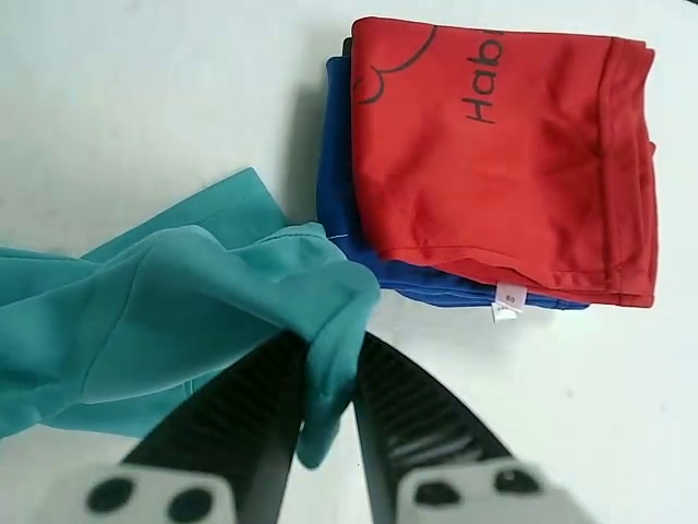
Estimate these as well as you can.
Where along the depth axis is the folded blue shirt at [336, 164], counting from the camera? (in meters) Approximately 0.26 meters.
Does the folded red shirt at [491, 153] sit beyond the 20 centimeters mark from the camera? yep
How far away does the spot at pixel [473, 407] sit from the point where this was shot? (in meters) 0.30 meters.
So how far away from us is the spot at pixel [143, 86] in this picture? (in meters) That's 0.29 meters.
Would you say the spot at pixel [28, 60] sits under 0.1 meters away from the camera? nope
